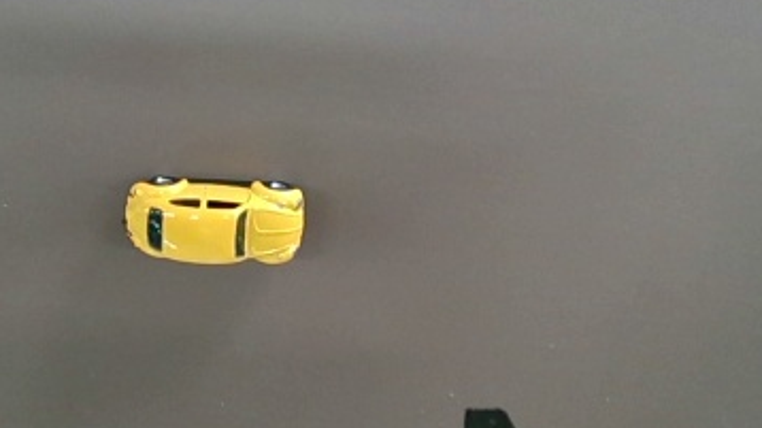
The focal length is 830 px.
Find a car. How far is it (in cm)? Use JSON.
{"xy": [216, 220], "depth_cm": 46.7}
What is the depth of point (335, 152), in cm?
49.9
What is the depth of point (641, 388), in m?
0.55
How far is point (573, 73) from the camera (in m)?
0.49
